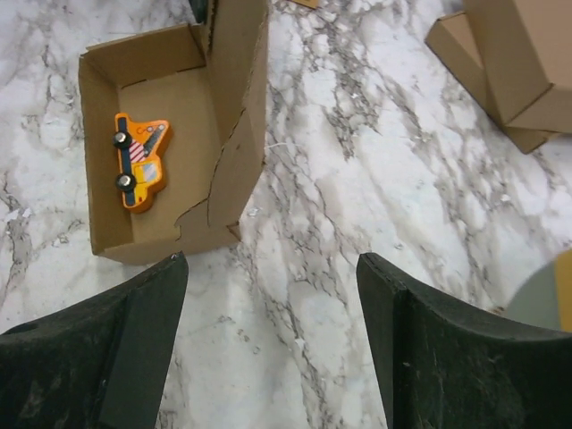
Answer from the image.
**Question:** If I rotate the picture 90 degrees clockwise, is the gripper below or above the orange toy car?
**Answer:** below

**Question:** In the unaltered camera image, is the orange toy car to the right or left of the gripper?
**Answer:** left

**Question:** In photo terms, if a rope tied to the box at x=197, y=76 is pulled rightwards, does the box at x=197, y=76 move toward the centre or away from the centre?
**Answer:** toward the centre

